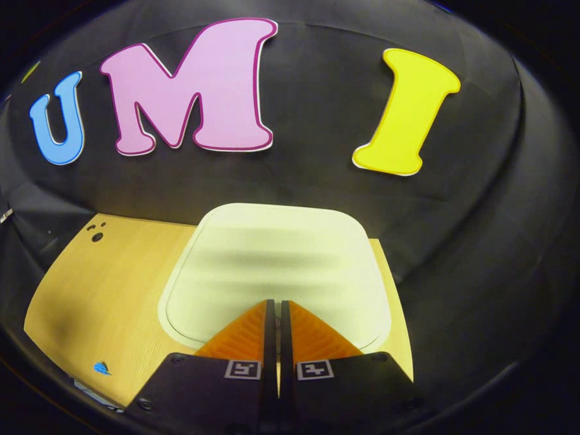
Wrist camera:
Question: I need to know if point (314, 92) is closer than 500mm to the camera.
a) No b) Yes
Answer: b)

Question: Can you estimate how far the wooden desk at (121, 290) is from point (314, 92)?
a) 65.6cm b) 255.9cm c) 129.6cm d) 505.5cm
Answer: a)

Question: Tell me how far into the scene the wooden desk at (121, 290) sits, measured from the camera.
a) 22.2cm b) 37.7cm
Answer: b)

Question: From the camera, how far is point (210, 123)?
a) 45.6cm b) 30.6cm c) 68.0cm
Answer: b)

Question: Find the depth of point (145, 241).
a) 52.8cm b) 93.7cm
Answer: a)

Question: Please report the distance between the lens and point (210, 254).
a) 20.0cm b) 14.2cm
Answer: a)

